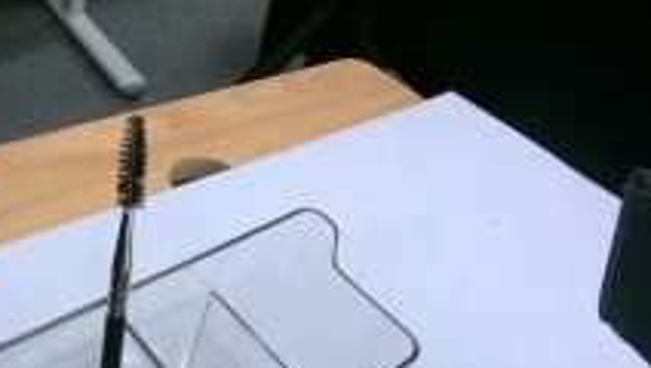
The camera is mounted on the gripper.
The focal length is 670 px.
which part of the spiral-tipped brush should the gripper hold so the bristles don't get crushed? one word Handle
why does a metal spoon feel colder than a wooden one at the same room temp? Metal conducts heat away from your hand faster than wood does.
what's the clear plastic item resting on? White sheet or board on a wood-look table
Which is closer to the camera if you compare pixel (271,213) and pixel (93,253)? Pixel (93,253)
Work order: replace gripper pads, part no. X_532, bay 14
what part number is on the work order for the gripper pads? The part number is X_532.
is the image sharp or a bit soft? It's a bit soft and low-res, with fine detail blurred.
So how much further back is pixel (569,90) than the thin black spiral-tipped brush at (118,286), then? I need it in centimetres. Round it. 103 cm
